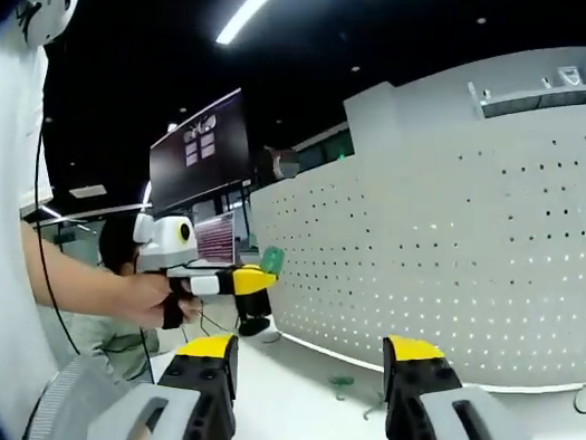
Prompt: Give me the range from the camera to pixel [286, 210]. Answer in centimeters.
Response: approximately 48.1 centimeters

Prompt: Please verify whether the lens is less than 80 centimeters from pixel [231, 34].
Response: no

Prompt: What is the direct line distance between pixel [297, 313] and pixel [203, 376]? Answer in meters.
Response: approximately 0.459 meters

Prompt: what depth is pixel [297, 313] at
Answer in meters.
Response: approximately 0.500 meters

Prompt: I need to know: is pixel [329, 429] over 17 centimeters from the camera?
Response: yes

